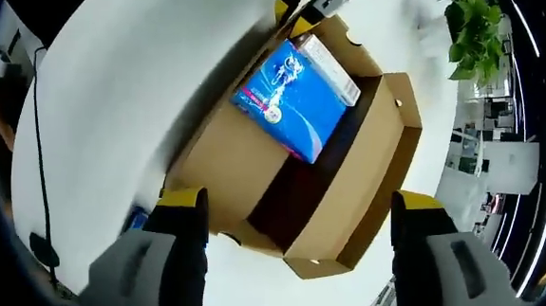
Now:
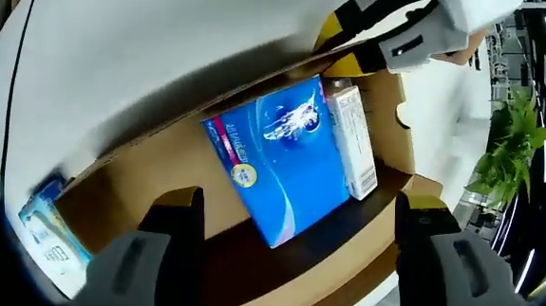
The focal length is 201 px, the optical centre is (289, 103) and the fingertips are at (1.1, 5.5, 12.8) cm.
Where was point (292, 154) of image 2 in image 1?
[295, 90]
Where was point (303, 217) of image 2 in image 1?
[322, 130]
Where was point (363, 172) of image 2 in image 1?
[345, 85]
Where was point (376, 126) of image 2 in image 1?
[338, 53]
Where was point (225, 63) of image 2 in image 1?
[228, 57]
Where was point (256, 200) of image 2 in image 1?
[287, 129]
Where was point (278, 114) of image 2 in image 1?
[276, 70]
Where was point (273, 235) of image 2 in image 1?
[308, 151]
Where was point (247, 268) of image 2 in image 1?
[305, 187]
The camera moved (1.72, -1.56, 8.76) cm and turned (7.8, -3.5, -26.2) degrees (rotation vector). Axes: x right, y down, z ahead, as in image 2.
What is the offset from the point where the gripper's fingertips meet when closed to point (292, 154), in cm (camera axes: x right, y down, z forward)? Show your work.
In image 1: (295, 90)
Lens distortion: small
Without the rotation = (295, 90) rotated by (-7.8, 3.5, 26.2) degrees = (306, 123)
Parallax in y = 123 - 154 = -31 px
Pixels from centre = 123 - 103 = 20 px
Depth = (focal length · move down - pixels from centre · move ahead) / parallax = (201 · (-1.56) - 20 · 8.76) / (-31) = (-313.56 - 175.2) / (-31) = -488.76 / (-31) = 15.8 cm
Right of the camera = (x - centre x) · depth / focal length = (292 - 289) · 15.8 / 201 = 0.2 cm
Down from the camera = (y - centre y) · depth / focal length = (154 - 103) · 15.8 / 201 = 4.0 cm
Offset = (right, down, depth) - fingertips = (0.2, 4.0, 15.8) - (1.1, 5.5, 12.8) = (-0.9, -1.5, 3.0) cm
Would closing now pinch that exact spot? no
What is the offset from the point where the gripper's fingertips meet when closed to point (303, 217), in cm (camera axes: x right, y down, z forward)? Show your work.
In image 1: (322, 130)
Lens distortion: too large to triangulate
Estimated depth ≈ 15.9 cm
Right of the camera ≈ 1.2 cm
Down from the camera ≈ 10.2 cm
Offset = (right, down, depth) - fingertips = (1.2, 10.2, 15.9) - (1.1, 5.5, 12.8) = (0.1, 4.7, 3.1) cm
Would closing now pinch that exact spot? no
